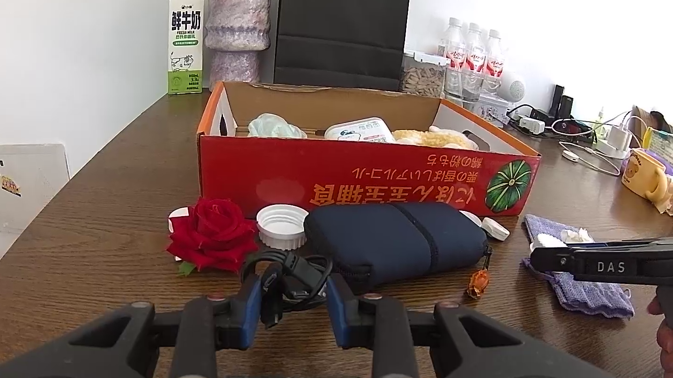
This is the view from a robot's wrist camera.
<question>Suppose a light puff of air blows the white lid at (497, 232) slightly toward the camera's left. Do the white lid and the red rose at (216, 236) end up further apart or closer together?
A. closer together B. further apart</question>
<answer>A.</answer>
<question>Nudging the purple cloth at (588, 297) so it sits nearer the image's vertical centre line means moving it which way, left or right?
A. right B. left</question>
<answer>B.</answer>
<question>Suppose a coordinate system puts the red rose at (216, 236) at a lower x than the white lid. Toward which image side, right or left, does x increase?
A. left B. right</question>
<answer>B.</answer>
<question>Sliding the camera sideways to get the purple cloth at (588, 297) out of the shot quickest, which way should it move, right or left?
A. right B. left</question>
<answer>B.</answer>
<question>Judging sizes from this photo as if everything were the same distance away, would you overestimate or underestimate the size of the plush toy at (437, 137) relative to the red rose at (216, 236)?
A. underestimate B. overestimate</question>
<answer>A.</answer>
